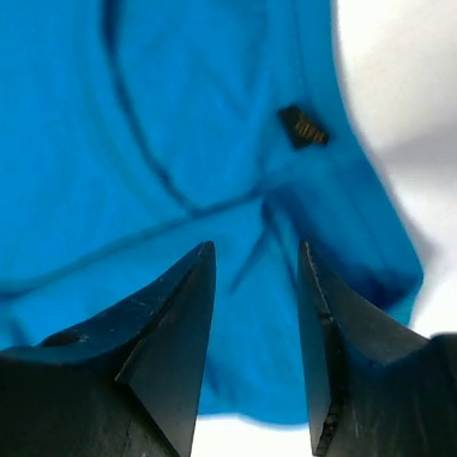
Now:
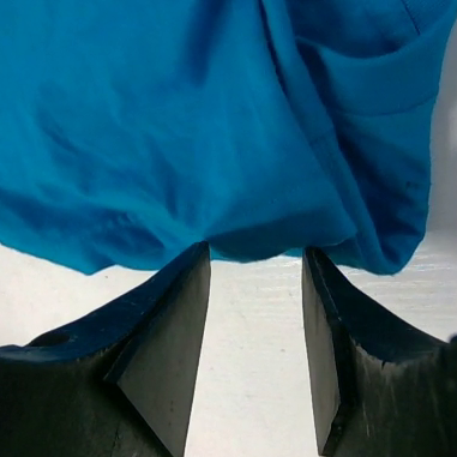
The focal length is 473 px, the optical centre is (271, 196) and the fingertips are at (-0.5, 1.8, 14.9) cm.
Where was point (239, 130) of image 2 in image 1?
[270, 344]
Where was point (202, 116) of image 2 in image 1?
[236, 322]
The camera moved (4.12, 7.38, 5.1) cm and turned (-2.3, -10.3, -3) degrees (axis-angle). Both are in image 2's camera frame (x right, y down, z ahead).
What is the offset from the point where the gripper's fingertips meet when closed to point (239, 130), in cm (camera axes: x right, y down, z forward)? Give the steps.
Same point in image 1: (270, 344)
Lens distortion: small
Without the rotation = (270, 344) rotated by (2.3, 10.3, 3) degrees = (348, 327)
Shift in y = 327 − 130 = 197 px
Pixels from centre = 327 − 196 = 131 px
Depth = (focal length × move down − pixels from centre × move ahead) / shift = (473 × 7.38 − 131 × 5.1) / 197 = (3490.74 − 668.1) / 197 = 2822.64 / 197 = 14.3 cm
Right of the camera = (x − centre x) × depth / focal length = (239 − 271) × 14.3 / 473 = -1.0 cm
Down from the camera = (y − centre y) × depth / focal length = (130 − 196) × 14.3 / 473 = -2.0 cm
Offset = (right, down, depth) − fingertips = (-1.0, -2.0, 14.3) − (-0.5, 1.8, 14.9) = (-0.5, -3.8, -0.6) cm
Is that point where the fingertips would close? no
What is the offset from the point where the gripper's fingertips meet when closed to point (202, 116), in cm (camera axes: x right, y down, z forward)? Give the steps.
Same point in image 1: (236, 322)
Lens distortion: small
Without the rotation = (236, 322) rotated by (2.3, 10.3, 3) degrees = (315, 302)
Shift in y = 302 − 116 = 186 px
Pixels from centre = 302 − 196 = 106 px
Depth = (focal length × move down − pixels from centre × move ahead) / shift = (473 × 7.38 − 106 × 5.1) / 186 = (3490.74 − 540.6) / 186 = 2950.14 / 186 = 15.9 cm
Right of the camera = (x − centre x) × depth / focal length = (202 − 271) × 15.9 / 473 = -2.3 cm
Down from the camera = (y − centre y) × depth / focal length = (116 − 196) × 15.9 / 473 = -2.7 cm
Offset = (right, down, depth) − fingertips = (-2.3, -2.7, 15.9) − (-0.5, 1.8, 14.9) = (-1.8, -4.5, 1.0) cm
Is that point where the fingertips would close? no
